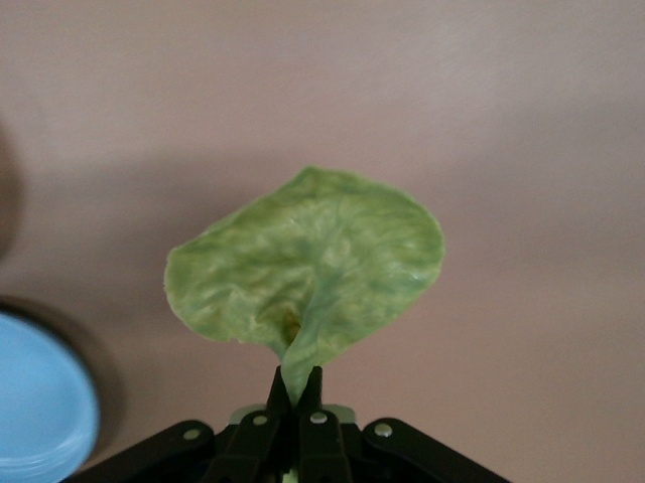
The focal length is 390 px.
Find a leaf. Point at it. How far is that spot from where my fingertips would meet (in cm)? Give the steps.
Where the fingertips would meet: at (299, 384), depth ≈ 16.4 cm
Leaf: at (324, 261), depth ≈ 14.7 cm
Forward = object depth − fingertip depth = 14.7 − 16.4 = -1.7 cm
Right of the fingertips ≈ 1.0 cm
Down from the fingertips ≈ -5.3 cm
Total distance = √(forward² + right² + down²) = √((-1.7)² + 1.0² + (-5.3)²) = 5.7 cm
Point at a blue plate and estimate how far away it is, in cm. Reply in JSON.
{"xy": [50, 422], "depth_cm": 36.8}
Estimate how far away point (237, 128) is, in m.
0.302
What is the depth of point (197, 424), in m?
0.112
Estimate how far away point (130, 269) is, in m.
0.332
